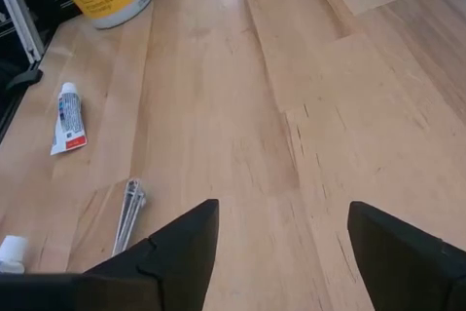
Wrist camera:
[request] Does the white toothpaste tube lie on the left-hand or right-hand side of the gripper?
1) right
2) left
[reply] 2) left
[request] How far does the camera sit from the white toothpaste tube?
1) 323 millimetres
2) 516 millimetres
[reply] 1) 323 millimetres
